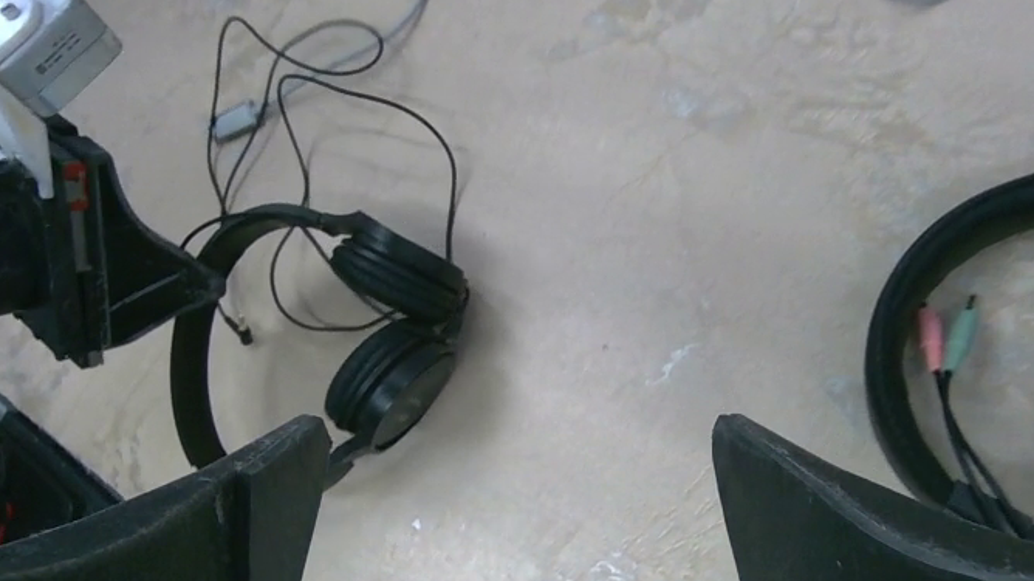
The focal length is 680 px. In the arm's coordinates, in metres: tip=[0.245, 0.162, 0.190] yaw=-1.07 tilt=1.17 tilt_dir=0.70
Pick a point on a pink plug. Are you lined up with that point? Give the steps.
Pink plug: at (931, 324)
Spot straight below the gripper: (690, 472)
Gap right in the picture ≈ 0.104 m
Gap up in the picture ≈ 0.056 m
Picture right, in the arm's axes = (cos(yaw), sin(yaw)) = (cos(-1.07), sin(-1.07)) = (0.480, -0.877)
Picture up, in the arm's axes = (-sin(yaw), cos(yaw)) = (0.877, 0.480)
Move = gap right × picture right + gap up × picture up = 0.104 × (0.480, -0.877) + 0.056 × (0.877, 0.480) = (0.099, -0.064) m
Goal = tip + move = (0.245, 0.162) + (0.099, -0.064) = (0.344, 0.098) m
Distance to move = √(0.099² + (-0.064)²) = 0.118 m
Lined up (within 0.02 m)? 0.118 ≥ 0.02, so no
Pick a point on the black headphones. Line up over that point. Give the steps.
Black headphones: at (392, 377)
Spot straight below the gripper: (690, 472)
Gap right in the picture ≈ -0.124 m
Gap up in the picture ≈ 0.045 m
Picture right, in the arm's axes = (cos(yaw), sin(yaw)) = (cos(-1.07), sin(-1.07)) = (0.480, -0.877)
Picture up, in the arm's axes = (-sin(yaw), cos(yaw)) = (0.877, 0.480)
Move = gap right × picture right + gap up × picture up = -0.124 × (0.480, -0.877) + 0.045 × (0.877, 0.480) = (-0.020, 0.130) m
Goal = tip + move = (0.245, 0.162) + (-0.020, 0.130) = (0.225, 0.292) m
Distance to move = √((-0.020)² + 0.130²) = 0.132 m
Lined up already (within 0.02 m)? 0.132 ≥ 0.02, so no
